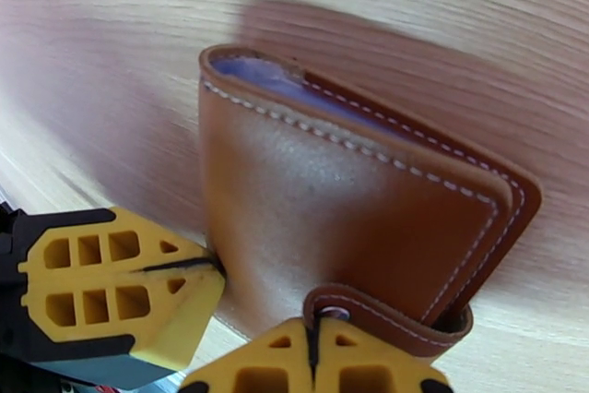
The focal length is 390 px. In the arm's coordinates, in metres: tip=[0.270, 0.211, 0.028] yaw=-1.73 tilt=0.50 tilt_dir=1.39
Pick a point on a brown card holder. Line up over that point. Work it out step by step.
Brown card holder: pixel (344, 201)
Going straight down, the gripper lands at: (355, 278)
Offset right in the picture ≈ 0.002 m
Offset up in the picture ≈ 0.040 m
Picture right, in the arm's axes = (cos(yaw), sin(yaw)) = (cos(-1.73), sin(-1.73)) = (-0.159, -0.987)
Picture up, in the arm's axes = (-sin(yaw), cos(yaw)) = (0.987, -0.159)
Move = offset right * picture right + offset up * picture up = 0.002 * (-0.159, -0.987) + 0.040 * (0.987, -0.159) = (0.039, -0.008) m
Target = tip + move = (0.270, 0.211) + (0.039, -0.008) = (0.309, 0.203) m
Length of the move = sqrt(0.039^2 + (-0.008)^2) = 0.040 m
Lined up to begin with (within 0.02 m)? 0.040 >= 0.02, so no
